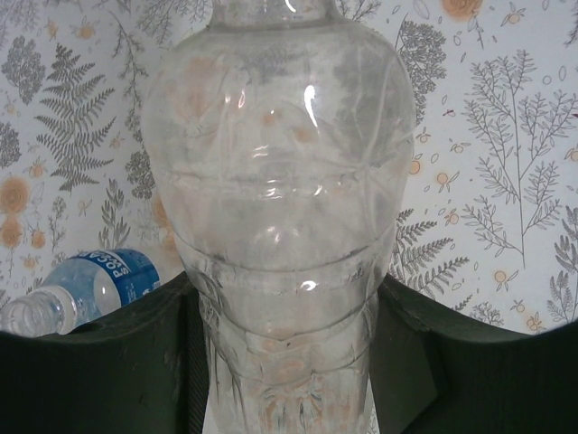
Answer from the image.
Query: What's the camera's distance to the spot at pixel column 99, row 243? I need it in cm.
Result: About 35.9 cm.
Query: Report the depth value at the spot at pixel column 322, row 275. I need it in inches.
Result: About 3.3 in.
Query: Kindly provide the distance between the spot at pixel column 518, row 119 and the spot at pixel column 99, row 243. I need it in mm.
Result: About 396 mm.
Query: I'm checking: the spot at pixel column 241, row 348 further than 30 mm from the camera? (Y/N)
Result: Y.
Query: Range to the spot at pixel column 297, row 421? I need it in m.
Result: About 0.086 m.
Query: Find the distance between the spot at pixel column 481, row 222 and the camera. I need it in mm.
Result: About 280 mm.
